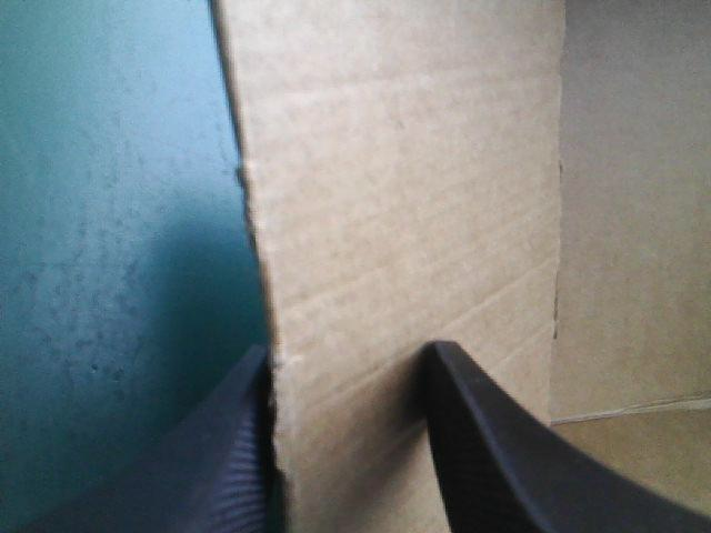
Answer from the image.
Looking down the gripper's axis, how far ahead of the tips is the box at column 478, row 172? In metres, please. About 0.022 metres.
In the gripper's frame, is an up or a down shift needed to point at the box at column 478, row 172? Up.
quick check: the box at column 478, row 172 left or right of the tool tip Right.
